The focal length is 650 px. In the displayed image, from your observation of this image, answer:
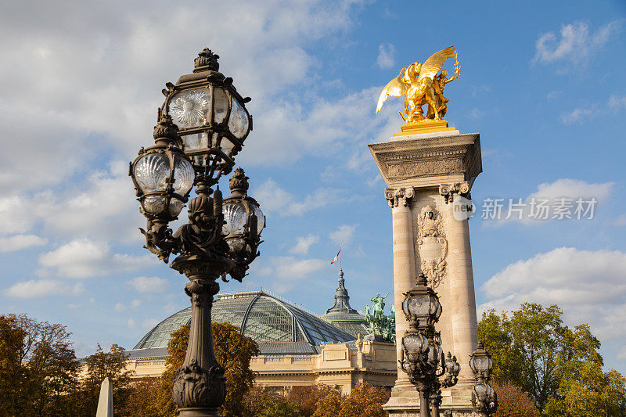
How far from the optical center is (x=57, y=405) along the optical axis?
42.3 metres

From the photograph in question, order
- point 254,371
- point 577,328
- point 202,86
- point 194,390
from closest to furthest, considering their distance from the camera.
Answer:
point 194,390 < point 202,86 < point 577,328 < point 254,371

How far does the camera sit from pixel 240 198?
851 cm

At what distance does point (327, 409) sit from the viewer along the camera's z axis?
187ft

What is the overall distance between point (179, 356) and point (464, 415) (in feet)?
83.5

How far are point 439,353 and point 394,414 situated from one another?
897 centimetres

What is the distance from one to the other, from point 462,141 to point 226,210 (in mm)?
16305

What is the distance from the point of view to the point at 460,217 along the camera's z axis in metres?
22.9

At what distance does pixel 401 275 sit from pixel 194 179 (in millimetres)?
16578

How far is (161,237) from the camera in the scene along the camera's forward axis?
268 inches

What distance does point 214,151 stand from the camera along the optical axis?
24.7 ft

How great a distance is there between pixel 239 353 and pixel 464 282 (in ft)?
84.2

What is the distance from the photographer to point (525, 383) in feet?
170

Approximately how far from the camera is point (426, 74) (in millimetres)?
25500

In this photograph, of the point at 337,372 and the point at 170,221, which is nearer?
the point at 170,221

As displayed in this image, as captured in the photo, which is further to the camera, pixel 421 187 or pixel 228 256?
pixel 421 187

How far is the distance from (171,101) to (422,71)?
19370 mm

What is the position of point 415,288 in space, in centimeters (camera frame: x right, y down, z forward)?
(191, 149, 1206)

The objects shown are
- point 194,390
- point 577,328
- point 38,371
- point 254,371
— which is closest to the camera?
point 194,390

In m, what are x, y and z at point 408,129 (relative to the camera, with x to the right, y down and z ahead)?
(3.65, -3.01, 24.58)

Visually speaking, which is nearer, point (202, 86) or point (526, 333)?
point (202, 86)

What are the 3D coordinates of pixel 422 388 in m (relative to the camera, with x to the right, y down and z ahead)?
(1.98, 3.26, 11.68)

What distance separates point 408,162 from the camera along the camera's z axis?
942 inches
